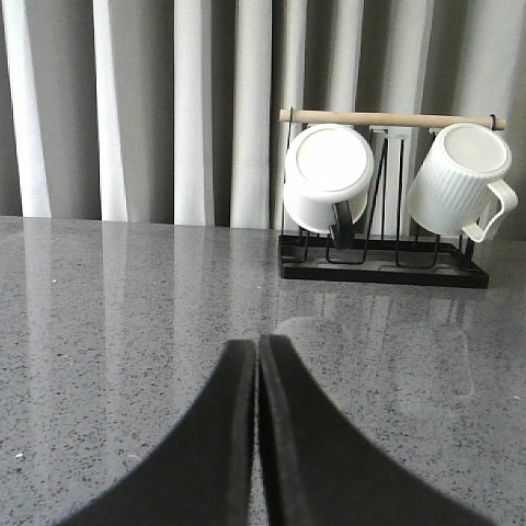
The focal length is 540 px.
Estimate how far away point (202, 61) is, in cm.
71.7
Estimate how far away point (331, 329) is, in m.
0.463
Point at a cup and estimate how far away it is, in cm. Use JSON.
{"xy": [467, 163], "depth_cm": 51.6}
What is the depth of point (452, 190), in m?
0.528
